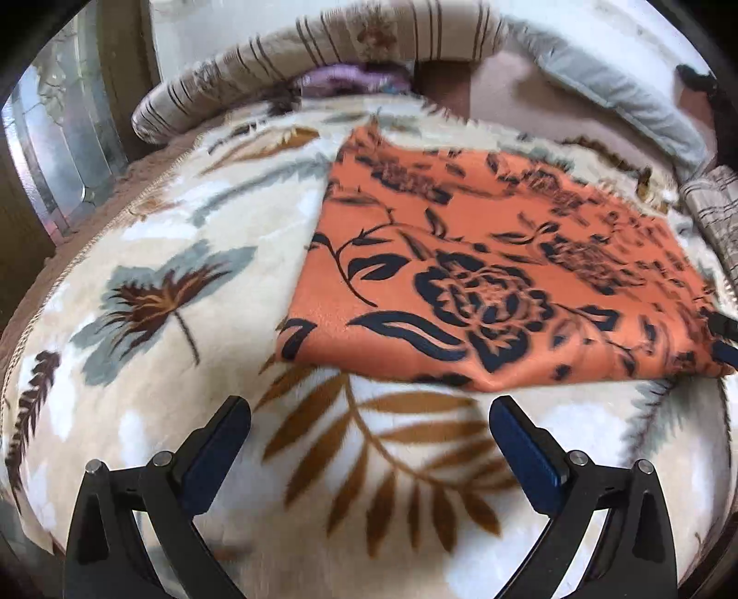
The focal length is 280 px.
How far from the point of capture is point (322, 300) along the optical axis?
0.120m

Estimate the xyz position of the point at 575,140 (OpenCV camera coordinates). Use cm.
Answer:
(43.6, -37.0, 38.4)

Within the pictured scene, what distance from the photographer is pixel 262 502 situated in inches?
3.61

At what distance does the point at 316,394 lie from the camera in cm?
12.4

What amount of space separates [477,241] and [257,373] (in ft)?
0.487

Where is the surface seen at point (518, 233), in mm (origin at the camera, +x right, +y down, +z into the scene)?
(106, -58, 172)

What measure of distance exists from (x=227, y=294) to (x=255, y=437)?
0.090 meters

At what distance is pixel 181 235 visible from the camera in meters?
0.207

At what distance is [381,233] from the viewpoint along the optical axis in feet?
0.477

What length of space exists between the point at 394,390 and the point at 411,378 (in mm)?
12

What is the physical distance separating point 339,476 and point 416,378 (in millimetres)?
54

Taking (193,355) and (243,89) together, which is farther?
(243,89)

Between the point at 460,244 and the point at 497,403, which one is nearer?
the point at 497,403

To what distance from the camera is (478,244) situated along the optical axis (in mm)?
162

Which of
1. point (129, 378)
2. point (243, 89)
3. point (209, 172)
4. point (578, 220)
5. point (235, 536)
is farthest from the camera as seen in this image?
point (243, 89)

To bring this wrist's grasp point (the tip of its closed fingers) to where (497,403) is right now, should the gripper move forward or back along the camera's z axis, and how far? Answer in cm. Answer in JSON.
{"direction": "back", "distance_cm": 3.1}

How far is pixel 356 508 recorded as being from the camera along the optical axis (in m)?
0.093

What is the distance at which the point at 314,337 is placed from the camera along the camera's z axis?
0.116 meters

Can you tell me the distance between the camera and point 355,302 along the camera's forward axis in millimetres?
120

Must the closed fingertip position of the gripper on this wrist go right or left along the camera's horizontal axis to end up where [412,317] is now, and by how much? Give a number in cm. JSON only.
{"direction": "right", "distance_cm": 1.9}

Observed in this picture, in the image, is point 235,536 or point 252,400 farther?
point 252,400

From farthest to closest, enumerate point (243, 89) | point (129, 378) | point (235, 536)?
point (243, 89)
point (129, 378)
point (235, 536)

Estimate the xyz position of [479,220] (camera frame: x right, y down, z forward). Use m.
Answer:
(0.078, -0.068, 0.180)

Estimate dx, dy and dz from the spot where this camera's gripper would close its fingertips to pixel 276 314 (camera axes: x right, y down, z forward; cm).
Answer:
(-5.0, -3.6, 2.1)

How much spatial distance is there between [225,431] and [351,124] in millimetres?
436

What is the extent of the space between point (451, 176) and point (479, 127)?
29.0 cm

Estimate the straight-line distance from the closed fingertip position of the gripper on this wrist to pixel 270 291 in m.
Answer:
0.082
